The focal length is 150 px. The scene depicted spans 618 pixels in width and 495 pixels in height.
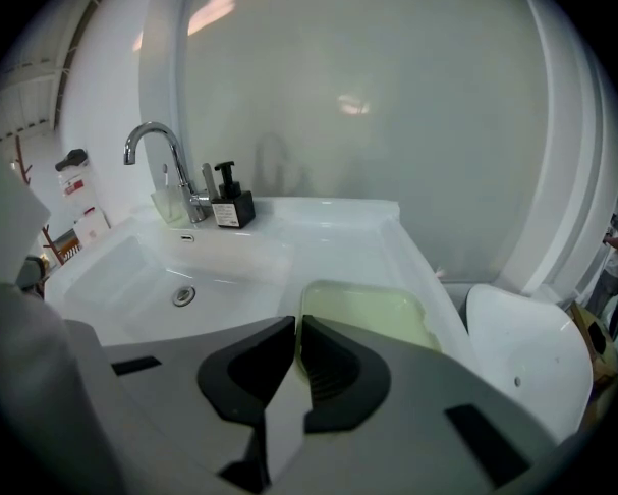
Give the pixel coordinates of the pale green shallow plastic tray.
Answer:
[369, 308]

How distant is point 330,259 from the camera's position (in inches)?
10.10

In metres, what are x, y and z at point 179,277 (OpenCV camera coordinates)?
(-0.379, 0.092, 0.366)

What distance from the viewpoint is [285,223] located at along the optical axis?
349 millimetres

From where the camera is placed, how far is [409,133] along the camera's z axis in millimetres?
320

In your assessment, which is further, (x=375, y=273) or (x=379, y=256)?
(x=379, y=256)

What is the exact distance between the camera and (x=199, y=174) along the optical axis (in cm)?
49.0

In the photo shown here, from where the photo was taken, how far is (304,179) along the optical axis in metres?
0.451

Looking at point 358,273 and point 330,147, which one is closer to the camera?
point 358,273

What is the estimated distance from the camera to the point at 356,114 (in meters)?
0.323

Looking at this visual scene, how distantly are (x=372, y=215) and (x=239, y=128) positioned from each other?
0.475 meters

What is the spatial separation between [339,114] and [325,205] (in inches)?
10.31

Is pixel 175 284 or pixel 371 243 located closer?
pixel 371 243

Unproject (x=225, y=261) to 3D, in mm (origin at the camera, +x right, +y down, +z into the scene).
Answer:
(-201, 34, 341)

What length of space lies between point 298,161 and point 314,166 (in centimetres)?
4.9

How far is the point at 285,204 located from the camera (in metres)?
0.364

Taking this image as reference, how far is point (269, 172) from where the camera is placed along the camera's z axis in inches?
17.86

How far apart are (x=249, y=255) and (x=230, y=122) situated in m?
0.440
